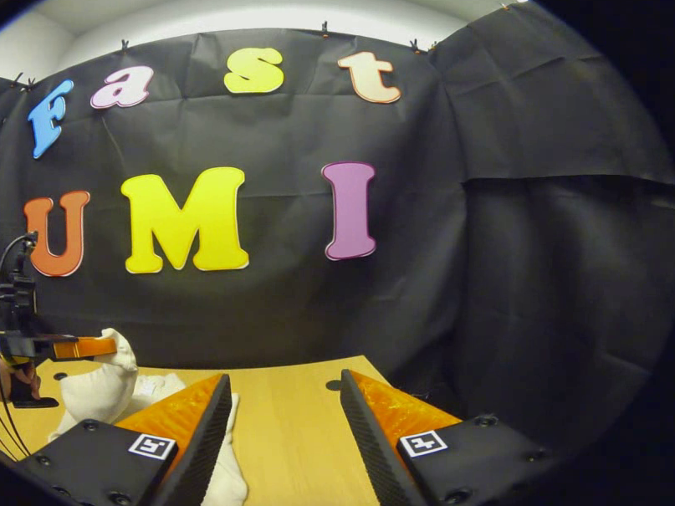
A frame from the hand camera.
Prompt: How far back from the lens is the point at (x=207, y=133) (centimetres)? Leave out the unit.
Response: 62.6

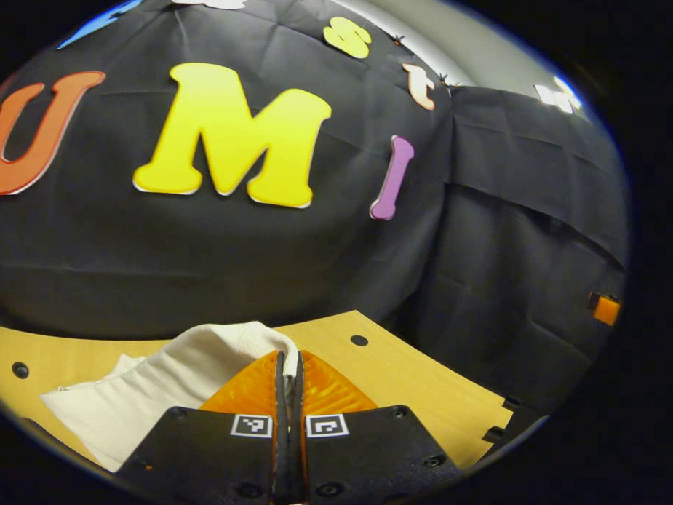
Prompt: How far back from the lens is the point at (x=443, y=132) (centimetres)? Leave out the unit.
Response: 75.5

